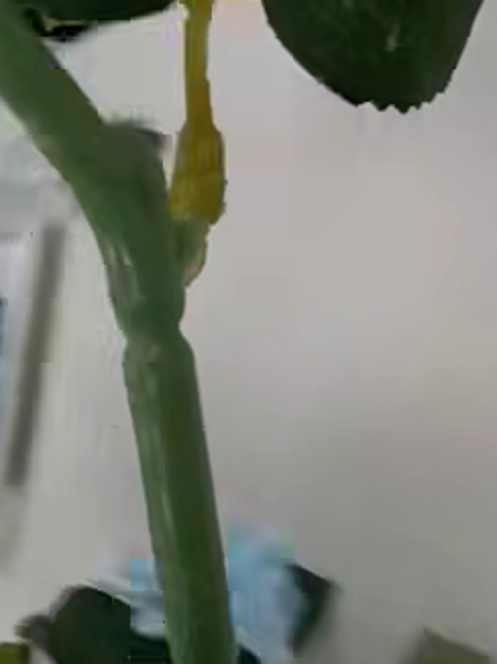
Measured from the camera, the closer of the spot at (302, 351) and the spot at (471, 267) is the spot at (471, 267).
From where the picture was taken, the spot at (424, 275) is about 45.4 cm away.
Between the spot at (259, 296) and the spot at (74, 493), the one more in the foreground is the spot at (259, 296).
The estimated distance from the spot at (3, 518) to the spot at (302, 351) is 53.8 cm.
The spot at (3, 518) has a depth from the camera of 90.9 cm.
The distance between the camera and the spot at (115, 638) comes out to 49.4 cm.
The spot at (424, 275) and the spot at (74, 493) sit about 45.5 cm from each other.
